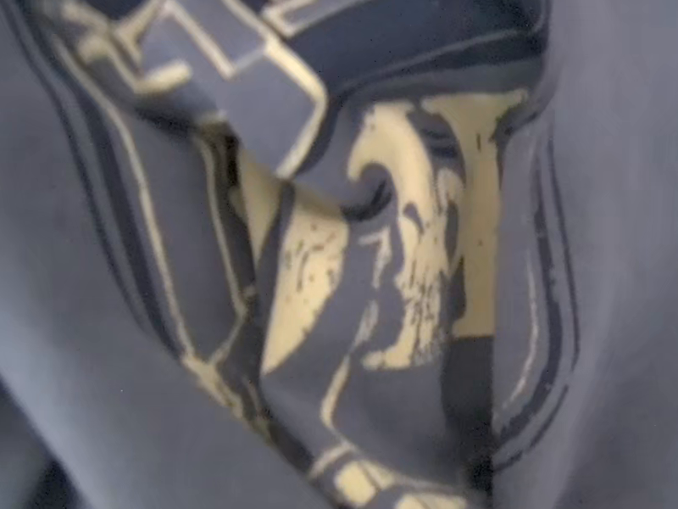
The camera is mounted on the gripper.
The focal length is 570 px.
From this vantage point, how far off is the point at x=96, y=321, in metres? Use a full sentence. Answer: The camera is separated from the point at x=96, y=321 by 0.072 m.
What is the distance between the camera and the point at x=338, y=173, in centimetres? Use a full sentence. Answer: The z-distance from the camera to the point at x=338, y=173 is 8.3 cm.
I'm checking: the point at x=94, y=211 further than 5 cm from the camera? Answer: yes
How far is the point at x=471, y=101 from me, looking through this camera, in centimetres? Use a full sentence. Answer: The depth of the point at x=471, y=101 is 8.4 cm.
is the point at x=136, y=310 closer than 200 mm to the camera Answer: yes
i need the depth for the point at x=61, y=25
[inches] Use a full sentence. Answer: The distance between the lens and the point at x=61, y=25 is 3.4 in.
